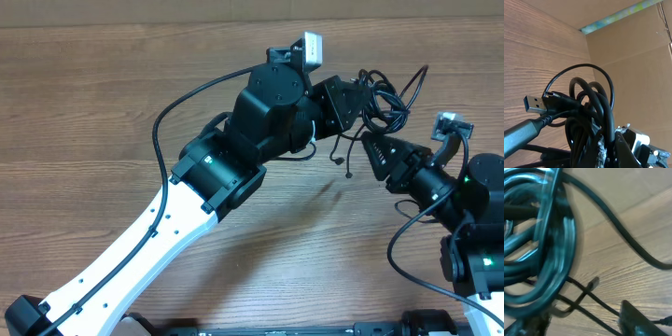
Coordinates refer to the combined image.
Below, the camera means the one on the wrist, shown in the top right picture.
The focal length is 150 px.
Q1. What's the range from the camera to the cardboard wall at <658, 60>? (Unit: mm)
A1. 682 mm

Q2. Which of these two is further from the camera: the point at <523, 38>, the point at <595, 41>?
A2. the point at <595, 41>

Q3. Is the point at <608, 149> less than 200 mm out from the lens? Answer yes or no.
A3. yes

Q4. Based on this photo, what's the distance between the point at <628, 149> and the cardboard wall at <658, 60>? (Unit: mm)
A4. 708 mm

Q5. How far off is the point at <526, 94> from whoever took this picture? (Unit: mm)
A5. 503 mm

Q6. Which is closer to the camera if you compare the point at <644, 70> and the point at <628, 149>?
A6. the point at <628, 149>

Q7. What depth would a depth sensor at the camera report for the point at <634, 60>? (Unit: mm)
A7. 752 mm

